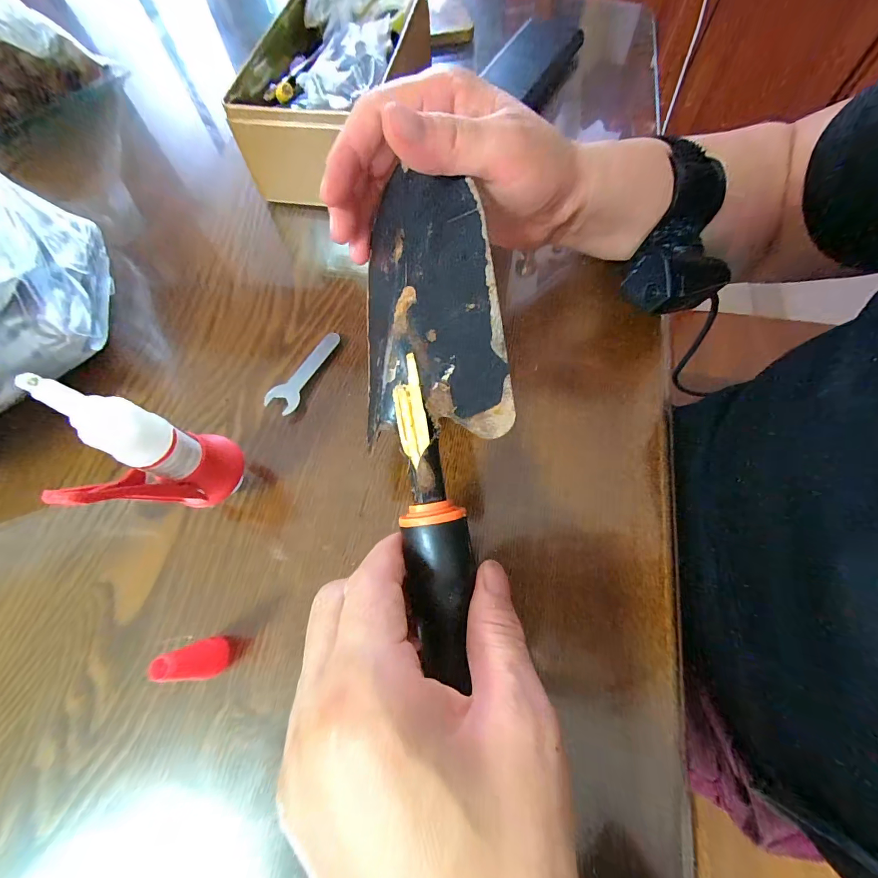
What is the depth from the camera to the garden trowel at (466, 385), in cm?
16.9
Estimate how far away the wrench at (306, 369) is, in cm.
26.6
